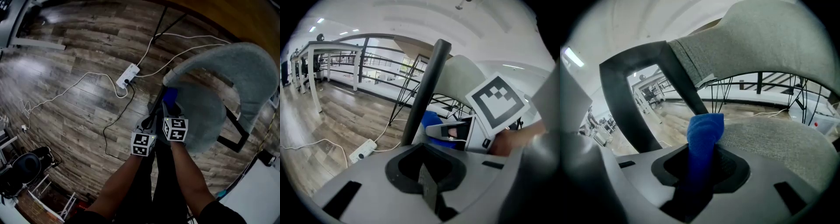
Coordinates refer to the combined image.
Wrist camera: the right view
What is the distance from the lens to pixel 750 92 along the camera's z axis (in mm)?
809

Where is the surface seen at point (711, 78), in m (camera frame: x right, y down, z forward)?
(0.024, -0.072, 0.134)

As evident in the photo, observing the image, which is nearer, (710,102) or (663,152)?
(663,152)

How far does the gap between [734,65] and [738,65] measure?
13 millimetres

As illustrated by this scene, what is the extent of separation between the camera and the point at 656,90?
201.3 cm

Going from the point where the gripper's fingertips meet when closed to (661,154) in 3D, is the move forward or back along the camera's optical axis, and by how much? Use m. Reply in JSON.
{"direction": "back", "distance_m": 0.045}

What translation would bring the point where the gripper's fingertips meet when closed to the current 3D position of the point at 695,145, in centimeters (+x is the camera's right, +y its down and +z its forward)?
(-0.1, -0.4, -1.5)

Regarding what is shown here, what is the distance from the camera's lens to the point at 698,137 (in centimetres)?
9.7

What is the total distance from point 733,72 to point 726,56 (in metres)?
0.044

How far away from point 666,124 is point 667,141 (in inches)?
14.89

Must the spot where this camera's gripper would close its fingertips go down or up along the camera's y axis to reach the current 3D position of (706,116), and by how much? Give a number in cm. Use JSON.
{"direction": "up", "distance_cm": 4.5}

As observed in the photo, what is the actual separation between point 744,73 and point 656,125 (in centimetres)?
137.2

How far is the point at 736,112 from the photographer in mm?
738

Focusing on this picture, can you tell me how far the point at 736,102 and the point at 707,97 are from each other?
1.579 feet

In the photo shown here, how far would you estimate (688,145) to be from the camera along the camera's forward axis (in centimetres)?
9.7

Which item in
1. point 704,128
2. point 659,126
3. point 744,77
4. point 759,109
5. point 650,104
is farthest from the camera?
point 650,104

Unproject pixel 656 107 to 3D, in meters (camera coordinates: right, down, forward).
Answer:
(-1.472, -0.152, 1.959)

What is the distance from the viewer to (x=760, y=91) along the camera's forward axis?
2.229 ft

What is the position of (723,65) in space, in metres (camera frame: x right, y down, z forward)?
(0.051, -0.106, 0.131)

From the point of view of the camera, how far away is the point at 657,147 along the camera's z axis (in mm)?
95

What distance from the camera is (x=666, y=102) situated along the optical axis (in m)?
1.929

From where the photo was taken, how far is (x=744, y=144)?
0.094 m

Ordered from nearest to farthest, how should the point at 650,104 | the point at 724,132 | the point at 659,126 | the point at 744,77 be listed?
the point at 724,132 → the point at 659,126 → the point at 744,77 → the point at 650,104

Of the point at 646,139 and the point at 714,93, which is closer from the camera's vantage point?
the point at 646,139

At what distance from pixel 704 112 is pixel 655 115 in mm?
1148

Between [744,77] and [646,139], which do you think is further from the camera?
[744,77]

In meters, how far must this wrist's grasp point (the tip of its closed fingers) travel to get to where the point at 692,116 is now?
0.866
